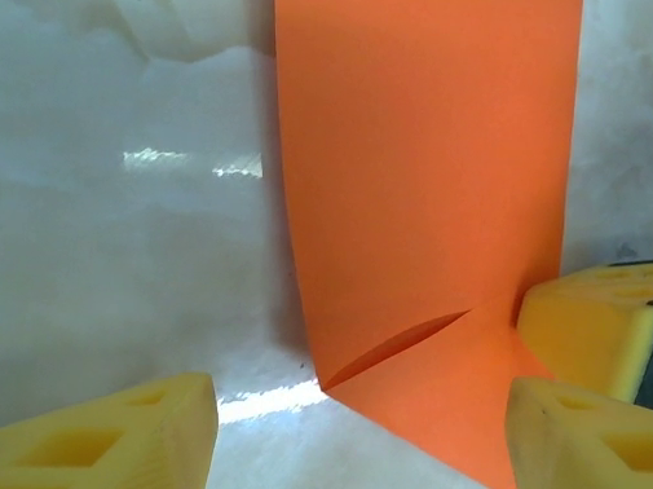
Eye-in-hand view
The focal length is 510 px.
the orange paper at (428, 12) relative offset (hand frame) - 2cm to the right; 6cm up; 6cm forward
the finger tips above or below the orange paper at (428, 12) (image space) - below
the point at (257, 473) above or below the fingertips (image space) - below
